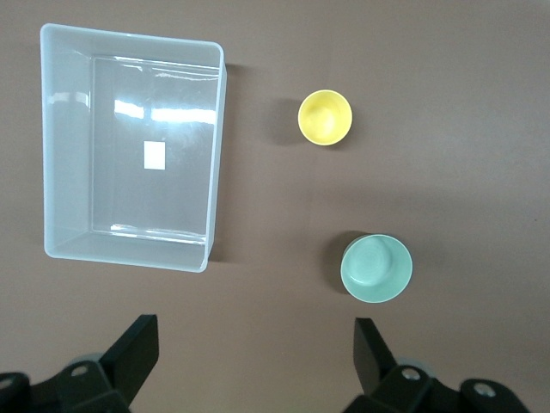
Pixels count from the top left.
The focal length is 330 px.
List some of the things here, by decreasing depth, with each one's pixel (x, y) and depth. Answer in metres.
- mint green bowl: [375, 268]; 0.598 m
- clear plastic bin: [132, 124]; 0.551 m
- yellow bowl: [325, 117]; 0.543 m

